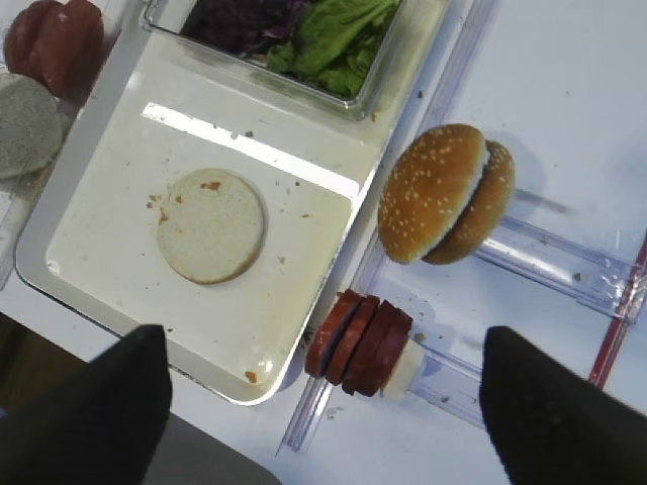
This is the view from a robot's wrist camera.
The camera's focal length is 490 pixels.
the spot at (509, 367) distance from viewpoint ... 103 millimetres
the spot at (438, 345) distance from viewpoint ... 361 millimetres
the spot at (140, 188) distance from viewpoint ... 427 millimetres
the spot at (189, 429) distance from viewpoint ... 389 millimetres
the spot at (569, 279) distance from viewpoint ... 350 millimetres
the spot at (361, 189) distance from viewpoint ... 387 millimetres
